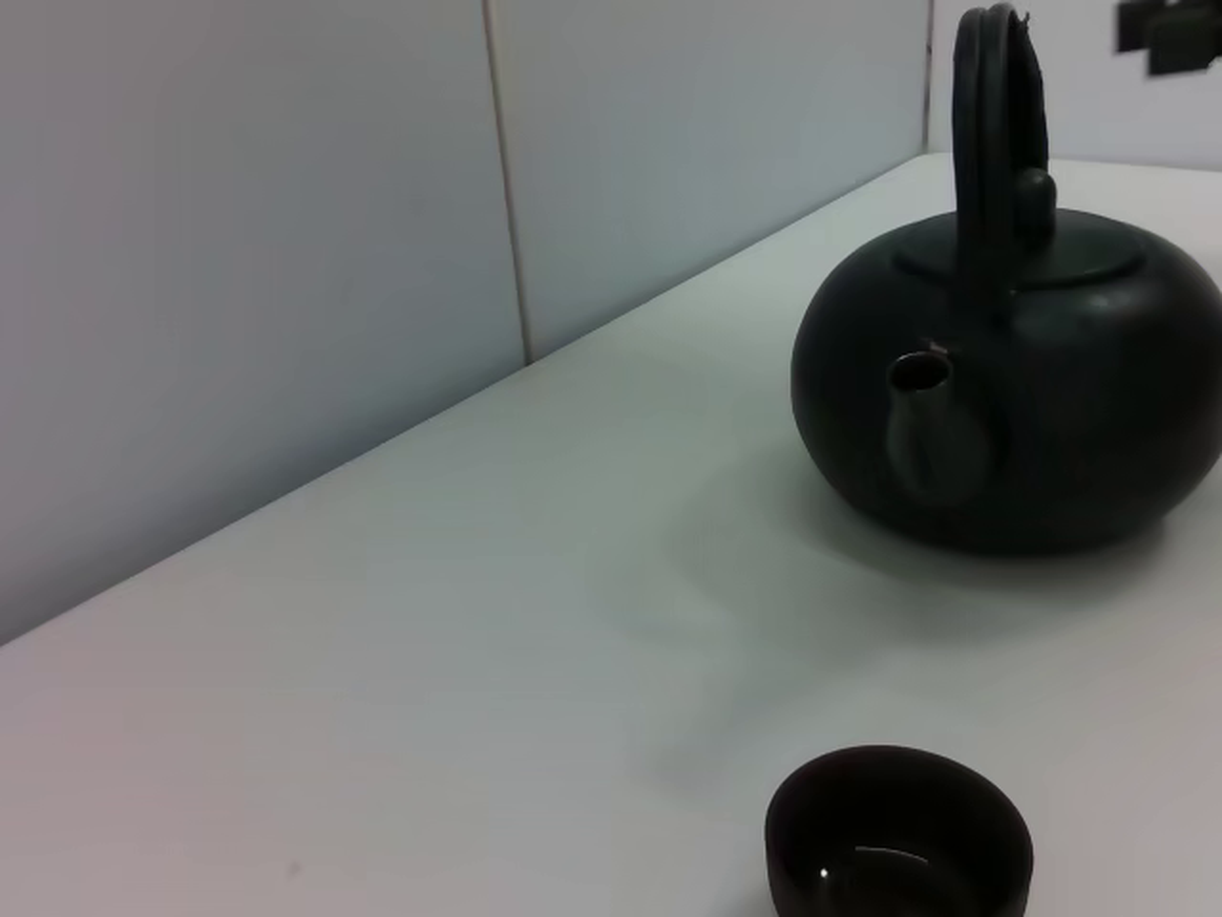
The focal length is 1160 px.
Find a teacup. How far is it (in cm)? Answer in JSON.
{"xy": [898, 833], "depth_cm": 25.8}
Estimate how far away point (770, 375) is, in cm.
49.7
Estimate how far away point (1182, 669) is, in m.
0.307
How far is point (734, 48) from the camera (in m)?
0.597
